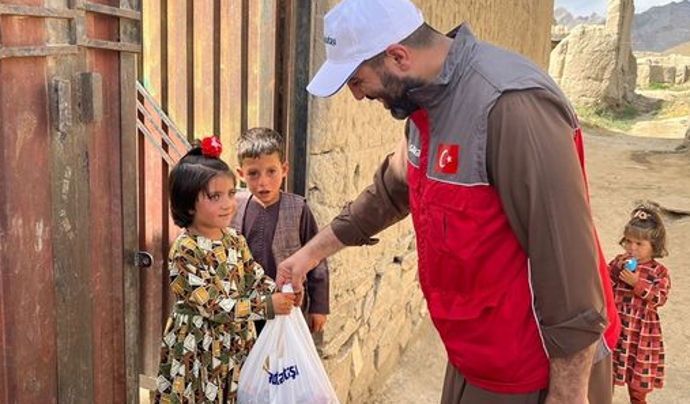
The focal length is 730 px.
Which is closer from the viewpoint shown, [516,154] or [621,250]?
[516,154]

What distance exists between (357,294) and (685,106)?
20.6m

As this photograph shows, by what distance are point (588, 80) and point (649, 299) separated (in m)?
16.8

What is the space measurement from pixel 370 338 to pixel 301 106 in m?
1.62

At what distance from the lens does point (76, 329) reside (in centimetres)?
198

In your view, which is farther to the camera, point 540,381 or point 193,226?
point 193,226

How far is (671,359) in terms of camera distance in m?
5.32

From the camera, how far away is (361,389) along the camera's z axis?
4051 millimetres

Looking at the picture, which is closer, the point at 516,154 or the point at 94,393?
the point at 516,154

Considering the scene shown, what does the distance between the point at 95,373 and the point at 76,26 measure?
99 cm

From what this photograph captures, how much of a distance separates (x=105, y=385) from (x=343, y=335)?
1.64 meters

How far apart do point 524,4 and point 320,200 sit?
18.0 ft

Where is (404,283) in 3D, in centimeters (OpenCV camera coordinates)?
(40, 55, 491)

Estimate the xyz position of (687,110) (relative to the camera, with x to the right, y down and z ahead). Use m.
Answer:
(9.65, -2.57, 21.03)

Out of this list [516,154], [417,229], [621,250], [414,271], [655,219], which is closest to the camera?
[516,154]

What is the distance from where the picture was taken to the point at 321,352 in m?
3.37

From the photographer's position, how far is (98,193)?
2023mm

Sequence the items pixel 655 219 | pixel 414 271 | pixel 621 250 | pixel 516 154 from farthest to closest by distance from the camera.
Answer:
pixel 621 250
pixel 414 271
pixel 655 219
pixel 516 154

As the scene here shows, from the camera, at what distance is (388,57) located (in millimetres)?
1864

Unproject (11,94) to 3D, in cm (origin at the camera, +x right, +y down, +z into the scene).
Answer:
(-76, -25, 166)

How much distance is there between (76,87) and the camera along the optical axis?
73.1 inches

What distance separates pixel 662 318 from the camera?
6.15 m

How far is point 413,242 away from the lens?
16.6 ft
